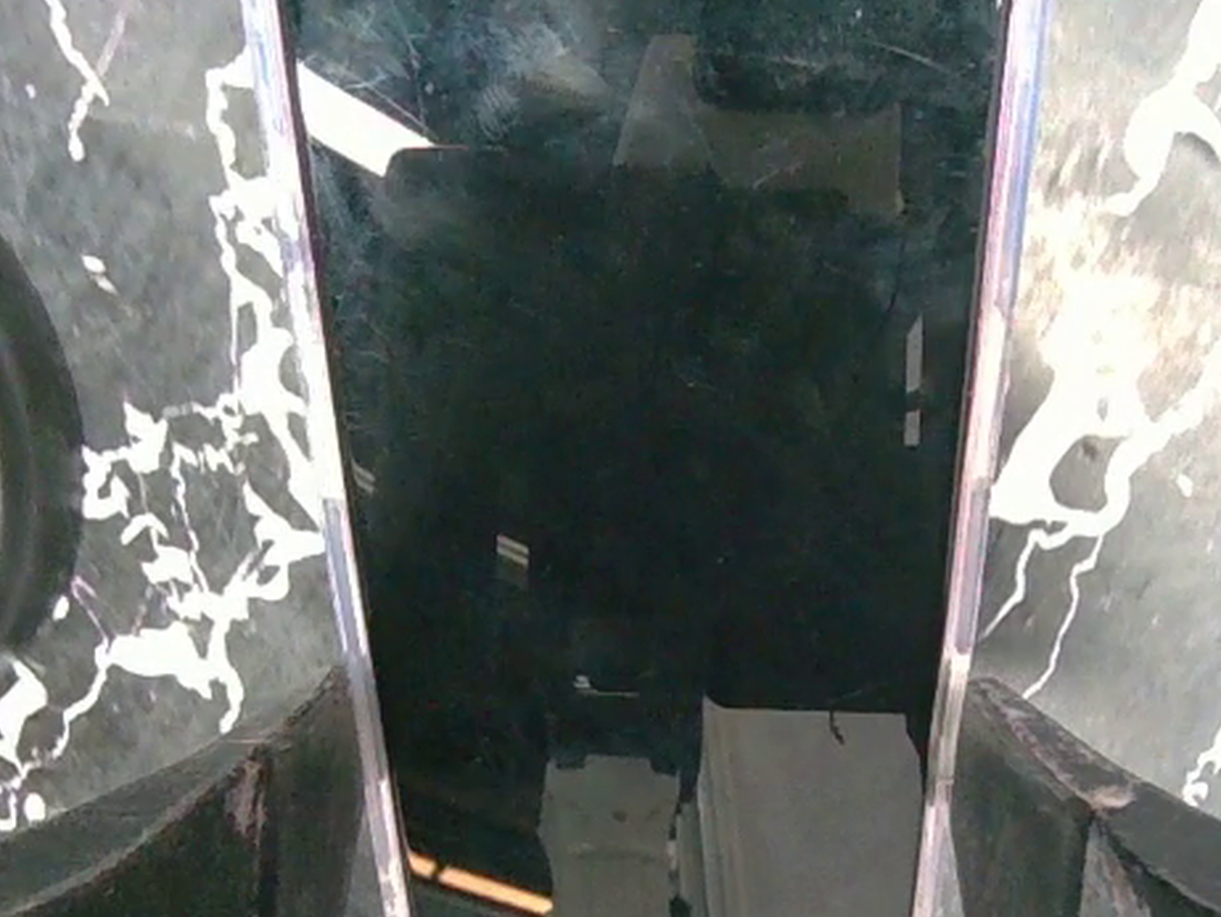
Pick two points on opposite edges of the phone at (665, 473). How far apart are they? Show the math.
Physical size: about 7.0 cm
Edge pixels: (347, 473), (987, 473)
Size in pixels = 987 - 347 = 640 px
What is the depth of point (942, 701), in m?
0.139
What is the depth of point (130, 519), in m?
0.195
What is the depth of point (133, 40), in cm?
17.3
